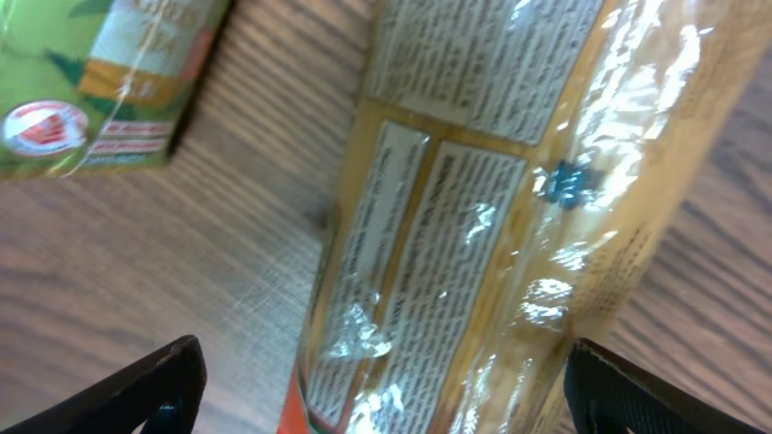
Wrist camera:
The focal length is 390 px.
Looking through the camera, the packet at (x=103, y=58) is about 83 millimeters away.
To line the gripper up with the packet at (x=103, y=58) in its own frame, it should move 60 millimeters to the left and 67 millimeters up.
